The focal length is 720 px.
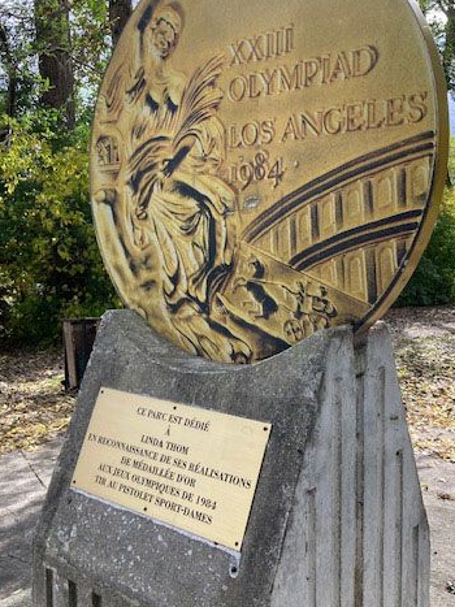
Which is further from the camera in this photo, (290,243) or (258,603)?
(290,243)

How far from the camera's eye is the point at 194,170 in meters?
2.36

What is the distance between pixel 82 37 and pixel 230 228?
10.6m

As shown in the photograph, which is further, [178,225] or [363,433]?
[178,225]

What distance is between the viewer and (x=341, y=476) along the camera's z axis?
6.49ft

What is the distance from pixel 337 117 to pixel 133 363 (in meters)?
1.03

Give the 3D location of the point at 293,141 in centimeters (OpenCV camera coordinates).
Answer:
(19, -47, 209)

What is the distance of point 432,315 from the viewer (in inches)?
540

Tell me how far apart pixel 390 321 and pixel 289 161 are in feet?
36.9

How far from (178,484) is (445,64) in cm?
933

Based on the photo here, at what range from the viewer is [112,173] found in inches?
105

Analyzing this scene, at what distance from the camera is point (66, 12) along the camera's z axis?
9.34 m

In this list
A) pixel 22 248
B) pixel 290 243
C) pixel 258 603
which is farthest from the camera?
pixel 22 248

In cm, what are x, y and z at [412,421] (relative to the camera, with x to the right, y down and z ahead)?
(176, 112, 690)

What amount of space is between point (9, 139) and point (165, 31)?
7992mm

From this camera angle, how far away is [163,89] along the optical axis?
2445mm

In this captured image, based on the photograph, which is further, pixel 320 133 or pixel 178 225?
pixel 178 225

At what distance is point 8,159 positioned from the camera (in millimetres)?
9360

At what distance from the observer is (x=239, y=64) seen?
7.26 ft

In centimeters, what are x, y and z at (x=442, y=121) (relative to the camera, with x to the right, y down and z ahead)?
(55, -46, 186)

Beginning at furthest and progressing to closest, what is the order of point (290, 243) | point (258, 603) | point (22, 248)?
point (22, 248) → point (290, 243) → point (258, 603)

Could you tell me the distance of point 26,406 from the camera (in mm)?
7413

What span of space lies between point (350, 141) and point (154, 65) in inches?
33.9
